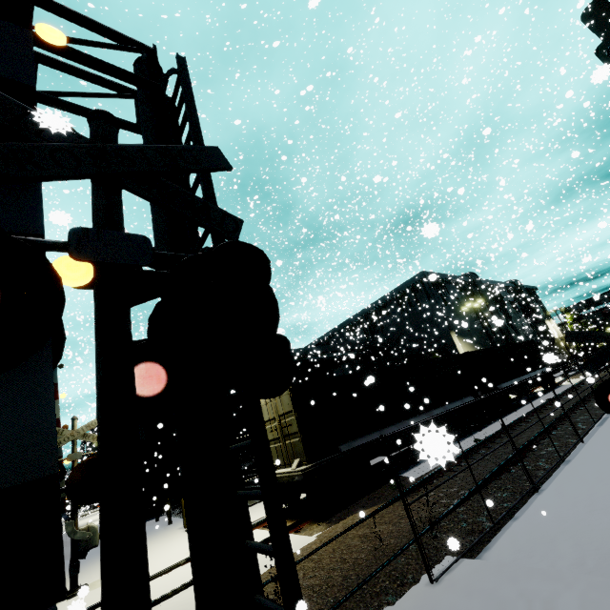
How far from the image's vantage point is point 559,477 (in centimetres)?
734

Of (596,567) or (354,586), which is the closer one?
(596,567)

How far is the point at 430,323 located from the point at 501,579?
3506cm

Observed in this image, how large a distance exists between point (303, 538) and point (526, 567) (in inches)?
214

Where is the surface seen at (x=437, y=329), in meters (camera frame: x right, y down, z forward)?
(15.65, 2.88, 36.16)

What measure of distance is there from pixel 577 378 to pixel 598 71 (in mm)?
33556

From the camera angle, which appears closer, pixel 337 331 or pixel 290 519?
pixel 290 519

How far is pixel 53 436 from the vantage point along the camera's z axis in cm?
138

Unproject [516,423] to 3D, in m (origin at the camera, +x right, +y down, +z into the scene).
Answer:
(9.85, 5.54, 14.23)

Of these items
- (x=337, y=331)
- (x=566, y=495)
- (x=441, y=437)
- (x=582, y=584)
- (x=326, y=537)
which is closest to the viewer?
(x=441, y=437)

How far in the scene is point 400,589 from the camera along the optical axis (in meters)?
4.55

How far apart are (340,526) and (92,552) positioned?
14.7 metres

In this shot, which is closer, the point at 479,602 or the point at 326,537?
the point at 479,602

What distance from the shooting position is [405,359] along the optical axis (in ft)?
101

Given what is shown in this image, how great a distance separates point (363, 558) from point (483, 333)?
4130cm

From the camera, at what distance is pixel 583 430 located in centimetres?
1045

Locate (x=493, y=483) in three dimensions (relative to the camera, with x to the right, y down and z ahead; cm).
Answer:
(473, 449, 767)

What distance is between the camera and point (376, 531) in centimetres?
685

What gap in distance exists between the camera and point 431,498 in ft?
26.3

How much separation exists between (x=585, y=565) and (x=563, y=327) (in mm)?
73684

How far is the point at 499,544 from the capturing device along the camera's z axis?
17.3 ft

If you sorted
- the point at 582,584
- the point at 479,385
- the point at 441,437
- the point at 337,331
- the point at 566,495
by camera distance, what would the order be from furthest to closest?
the point at 337,331 > the point at 479,385 > the point at 566,495 > the point at 582,584 > the point at 441,437

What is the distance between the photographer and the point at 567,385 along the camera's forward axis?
79.9ft
